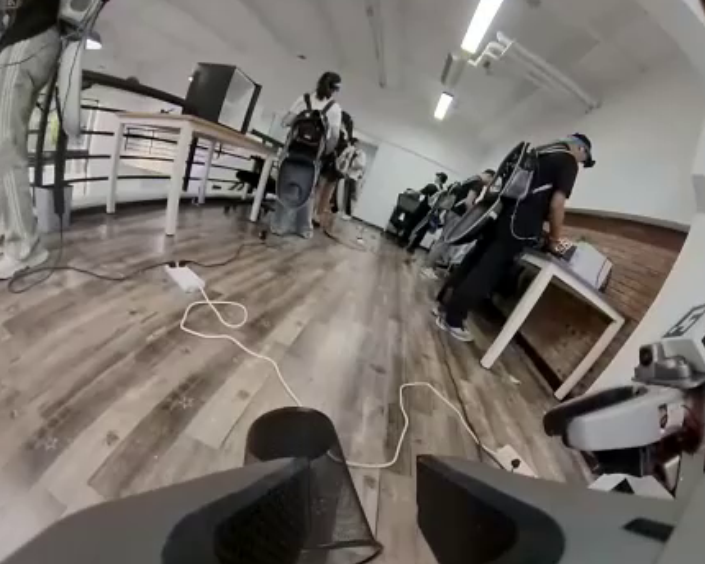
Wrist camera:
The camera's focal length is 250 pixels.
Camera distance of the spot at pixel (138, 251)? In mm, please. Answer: Approx. 1149 mm
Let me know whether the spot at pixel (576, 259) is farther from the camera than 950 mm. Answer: Yes
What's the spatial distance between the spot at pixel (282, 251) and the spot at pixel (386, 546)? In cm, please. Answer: Approx. 191.8 cm
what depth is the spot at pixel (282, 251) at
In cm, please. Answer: Approx. 196.2 cm
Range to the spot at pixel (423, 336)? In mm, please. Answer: Approx. 1433 mm
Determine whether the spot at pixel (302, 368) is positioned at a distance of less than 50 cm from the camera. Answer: No
